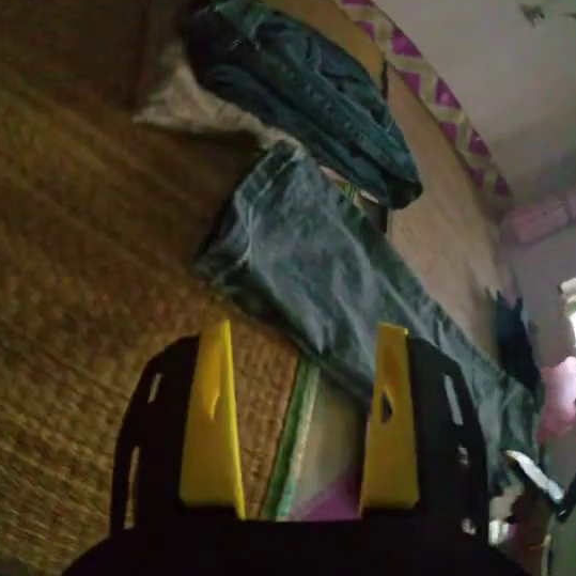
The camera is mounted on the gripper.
What depth does the camera see point (x=217, y=158) at (centimetres)? Tell me briefly. Answer: Estimated at 30.5 cm.
What is the depth value of point (x=558, y=376) (centimetres)? Tell me briefly. Answer: Looks like 113.3 cm.
What's the spatial distance between point (x=540, y=299) and point (x=353, y=173) (centimetres)? Tell me briefly. Answer: approx 206.0 cm
